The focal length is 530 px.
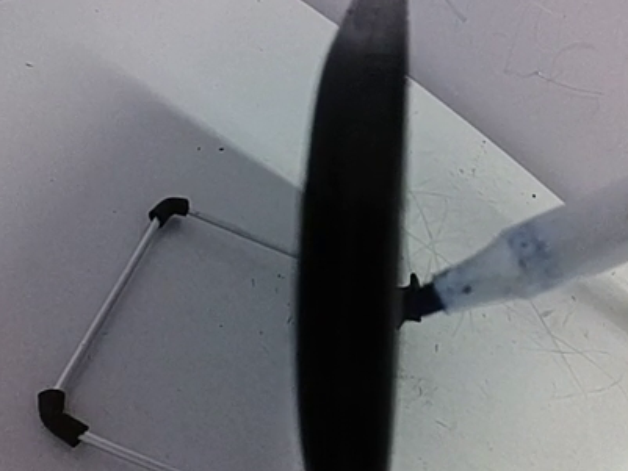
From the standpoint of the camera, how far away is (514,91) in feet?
2.230

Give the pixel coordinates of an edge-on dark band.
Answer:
(351, 285)

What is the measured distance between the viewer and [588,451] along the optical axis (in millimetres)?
337

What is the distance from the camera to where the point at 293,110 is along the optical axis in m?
0.473

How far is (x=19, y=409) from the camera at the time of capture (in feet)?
0.624

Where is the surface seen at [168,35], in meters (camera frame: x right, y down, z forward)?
(-0.138, -0.186, 0.464)

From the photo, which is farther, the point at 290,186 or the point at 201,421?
the point at 290,186

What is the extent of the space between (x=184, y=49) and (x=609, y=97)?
539 millimetres

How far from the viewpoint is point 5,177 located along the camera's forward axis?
0.874 feet

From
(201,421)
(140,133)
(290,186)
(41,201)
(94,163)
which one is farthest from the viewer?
(290,186)

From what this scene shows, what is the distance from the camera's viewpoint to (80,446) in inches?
7.61

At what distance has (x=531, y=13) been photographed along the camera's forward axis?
0.622m

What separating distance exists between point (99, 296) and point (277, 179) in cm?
17.5

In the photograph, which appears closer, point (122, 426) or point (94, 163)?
point (122, 426)

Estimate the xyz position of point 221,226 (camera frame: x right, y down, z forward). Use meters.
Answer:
(-0.057, -0.006, 0.327)

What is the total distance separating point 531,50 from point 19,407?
69.0cm

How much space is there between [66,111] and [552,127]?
60.9cm

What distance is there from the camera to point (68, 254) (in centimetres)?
25.5
